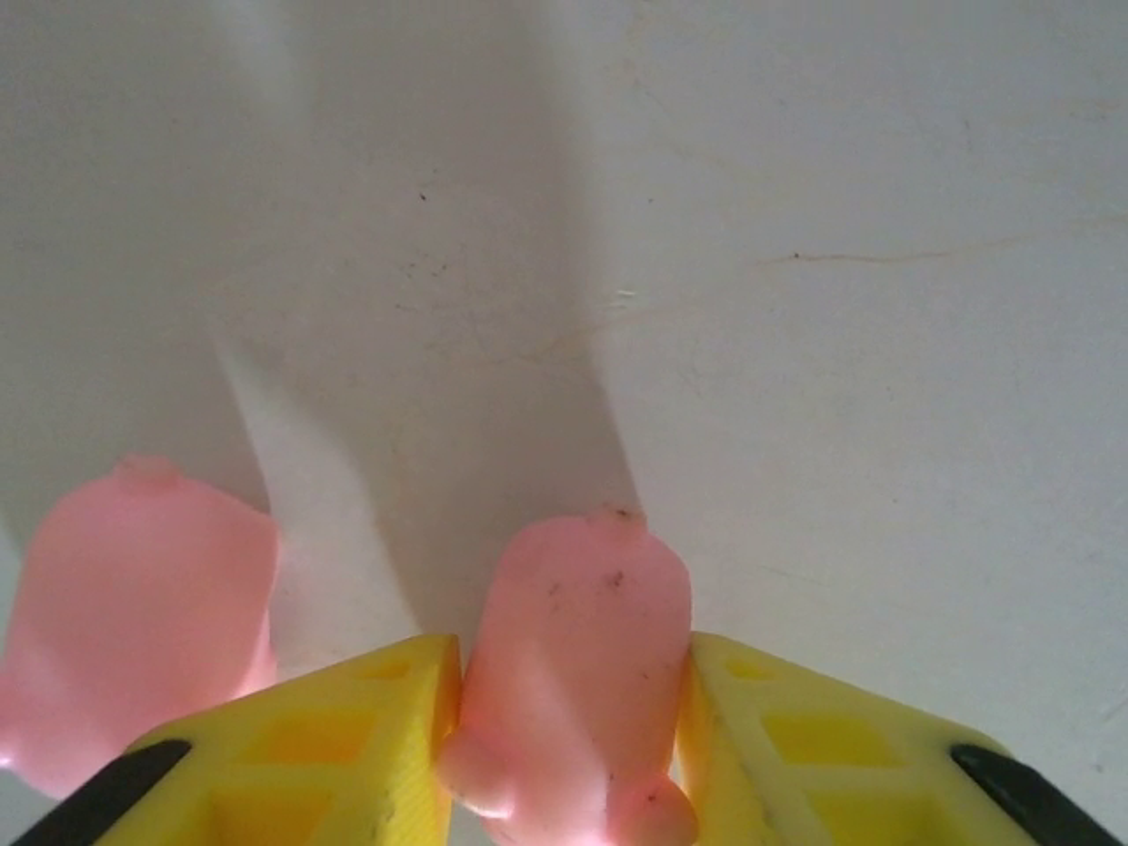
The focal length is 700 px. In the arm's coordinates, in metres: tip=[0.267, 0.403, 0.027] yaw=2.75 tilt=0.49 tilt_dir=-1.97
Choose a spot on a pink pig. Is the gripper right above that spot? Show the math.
Pink pig: at (573, 617)
Going straight down, the gripper lands at: (570, 670)
Offset right in the picture ≈ 0.000 m
Offset up in the picture ≈ 0.010 m
Picture right, in the arm's axes = (cos(yaw), sin(yaw)) = (cos(2.75), sin(2.75)) = (-0.924, 0.382)
Picture up, in the arm's axes = (-sin(yaw), cos(yaw)) = (-0.382, -0.924)
Move = offset right × picture right + offset up × picture up = 0.000 × (-0.924, 0.382) + 0.010 × (-0.382, -0.924) = (-0.004, -0.009) m
Target = tip + move = (0.267, 0.403) + (-0.004, -0.009) = (0.263, 0.394) m
Length of the move = √((-0.004)² + (-0.009)²) = 0.010 m
Lined up (within 0.02 m)? 0.010 < 0.02, so yes
